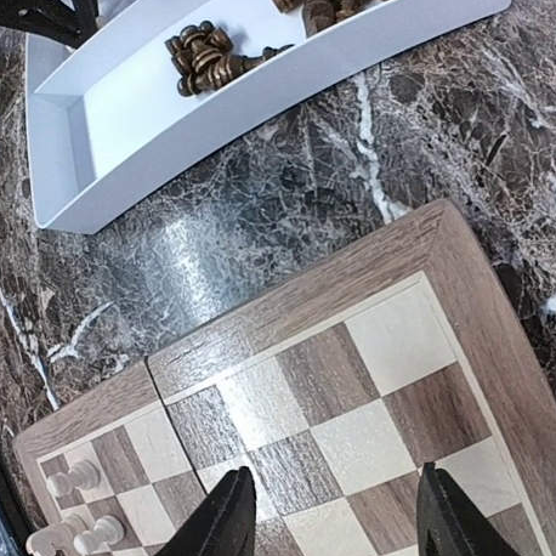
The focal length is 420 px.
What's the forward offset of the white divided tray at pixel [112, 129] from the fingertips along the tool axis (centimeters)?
16.6
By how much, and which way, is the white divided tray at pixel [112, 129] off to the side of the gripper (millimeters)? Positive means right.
-132
